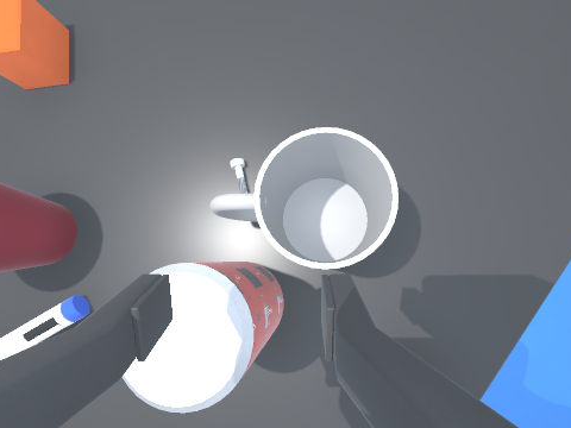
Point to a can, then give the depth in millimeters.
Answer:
(207, 334), 151 millimeters

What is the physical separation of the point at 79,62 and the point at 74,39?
24mm

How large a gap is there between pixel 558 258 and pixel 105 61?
417 mm

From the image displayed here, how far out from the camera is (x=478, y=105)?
0.27 metres

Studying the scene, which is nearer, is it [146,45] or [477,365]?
[477,365]

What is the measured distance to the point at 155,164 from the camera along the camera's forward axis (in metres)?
0.30

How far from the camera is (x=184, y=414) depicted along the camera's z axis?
26.7cm

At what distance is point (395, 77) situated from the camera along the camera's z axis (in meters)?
0.28

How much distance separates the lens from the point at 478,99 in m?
0.27

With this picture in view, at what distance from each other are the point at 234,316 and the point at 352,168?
0.12 metres

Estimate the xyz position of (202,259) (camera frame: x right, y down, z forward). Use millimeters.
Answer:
(-68, 38, 281)

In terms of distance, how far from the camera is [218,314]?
152 millimetres

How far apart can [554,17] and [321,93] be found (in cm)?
20.6

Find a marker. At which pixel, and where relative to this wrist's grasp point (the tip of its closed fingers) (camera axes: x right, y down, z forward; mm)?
[33,332], offset (-181, 65, 163)

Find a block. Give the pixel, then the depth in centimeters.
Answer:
[19,42], 26.7 centimeters

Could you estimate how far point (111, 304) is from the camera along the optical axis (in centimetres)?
8.8

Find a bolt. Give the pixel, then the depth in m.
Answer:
(238,169), 0.279 m

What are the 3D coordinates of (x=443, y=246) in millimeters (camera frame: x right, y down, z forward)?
(124, 26, 261)

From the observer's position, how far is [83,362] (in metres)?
0.07

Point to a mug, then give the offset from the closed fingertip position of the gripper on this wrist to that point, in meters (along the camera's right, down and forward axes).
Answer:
(320, 199), offset (0.041, -0.038, 0.166)
